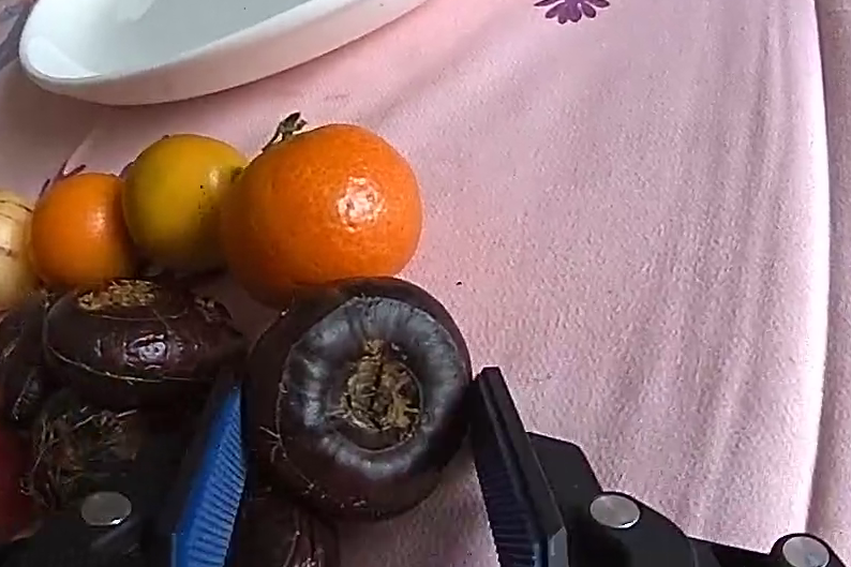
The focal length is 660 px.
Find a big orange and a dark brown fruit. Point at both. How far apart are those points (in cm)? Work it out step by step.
Big orange: at (326, 207), depth ≈ 13.1 cm
Dark brown fruit: at (356, 381), depth ≈ 11.1 cm
Difference across the image ≈ 3.1 cm
Depth difference = 13.1 - 11.1 = 2.0 cm
Straight-line distance = sqrt(difference across the image^2 + depth difference^2) = sqrt(3.1^2 + 2.0^2) = 3.7 cm
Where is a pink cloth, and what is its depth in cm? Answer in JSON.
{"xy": [820, 173], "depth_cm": 12.8}
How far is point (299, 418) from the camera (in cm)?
10.7
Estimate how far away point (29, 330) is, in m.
0.16
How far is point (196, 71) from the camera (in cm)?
19.3
